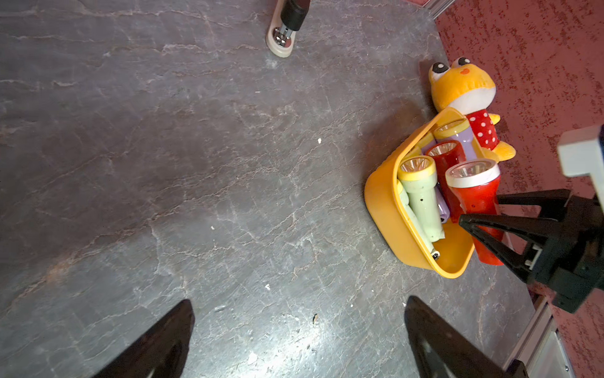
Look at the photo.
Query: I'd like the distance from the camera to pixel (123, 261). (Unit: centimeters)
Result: ~17.2 cm.
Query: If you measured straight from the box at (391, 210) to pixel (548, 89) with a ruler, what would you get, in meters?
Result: ~0.496 m.
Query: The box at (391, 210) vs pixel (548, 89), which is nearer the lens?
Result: The box at (391, 210).
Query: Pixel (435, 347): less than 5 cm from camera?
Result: No.
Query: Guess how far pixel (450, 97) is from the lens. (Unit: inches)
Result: ~15.8 in.
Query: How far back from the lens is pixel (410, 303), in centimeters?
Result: ~9.3 cm.
